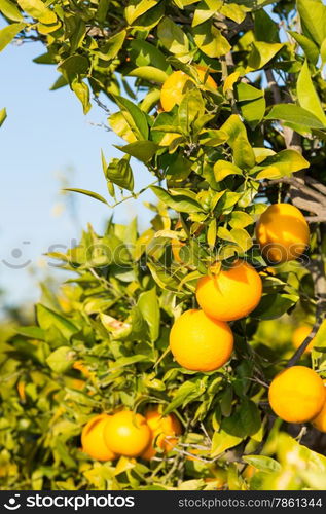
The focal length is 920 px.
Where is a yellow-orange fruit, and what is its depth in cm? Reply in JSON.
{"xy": [230, 292], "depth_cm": 102.9}
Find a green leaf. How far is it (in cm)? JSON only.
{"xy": [294, 115], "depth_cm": 102.7}
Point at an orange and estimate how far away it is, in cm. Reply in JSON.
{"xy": [201, 341], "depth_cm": 105.9}
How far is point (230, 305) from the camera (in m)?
1.033
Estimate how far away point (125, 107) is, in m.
1.027
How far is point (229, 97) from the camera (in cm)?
106.5
